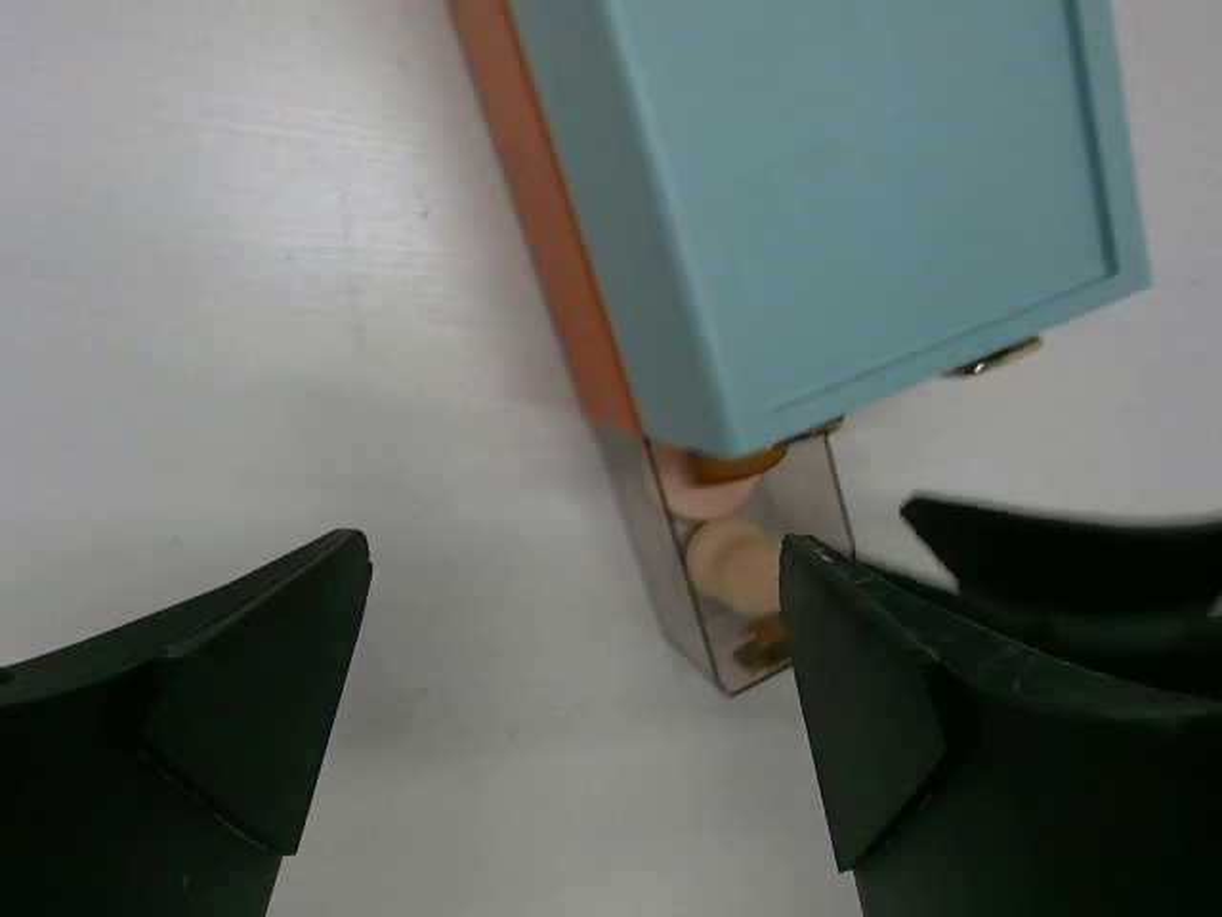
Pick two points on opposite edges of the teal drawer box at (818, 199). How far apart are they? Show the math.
Real span ≈ 17.6 cm
Endpoints: (582, 233), (1130, 155)
Span in pixels = sqrt((1130 - 582)^2 + (233 - 155)^2) = 554 px
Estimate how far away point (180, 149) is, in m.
0.286
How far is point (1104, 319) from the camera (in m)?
0.433
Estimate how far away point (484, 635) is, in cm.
34.7
